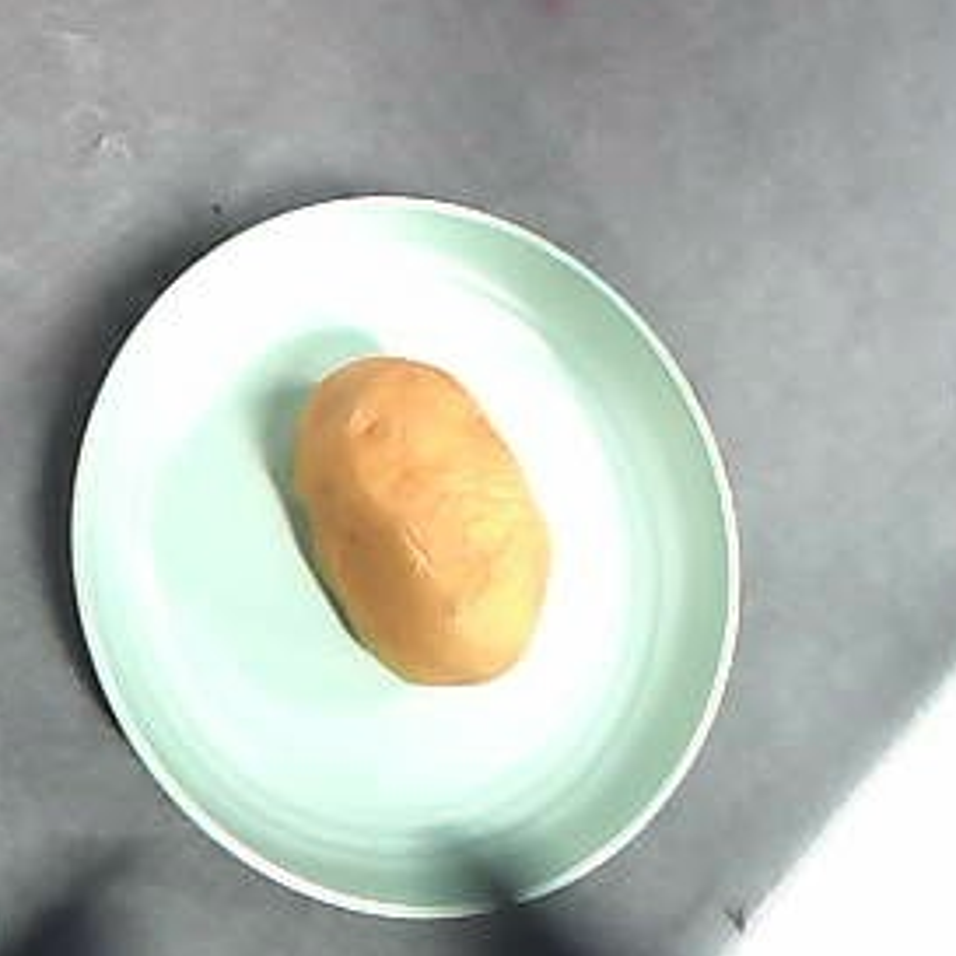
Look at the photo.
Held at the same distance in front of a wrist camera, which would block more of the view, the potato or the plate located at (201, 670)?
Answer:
the plate
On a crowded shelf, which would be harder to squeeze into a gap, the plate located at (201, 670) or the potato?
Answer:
the plate
